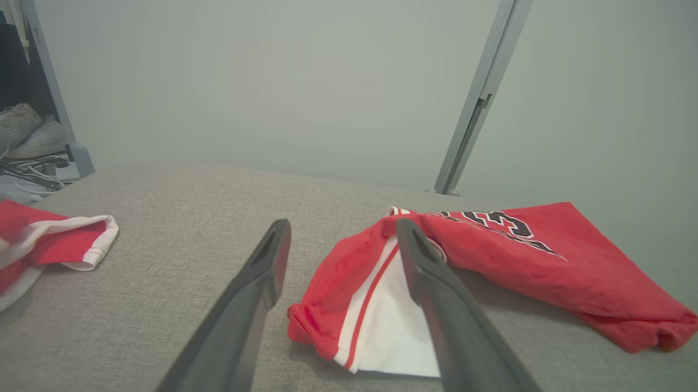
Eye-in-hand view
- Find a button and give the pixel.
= No button in this image
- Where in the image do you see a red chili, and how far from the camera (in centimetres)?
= Not in this picture
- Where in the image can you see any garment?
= [491, 256]
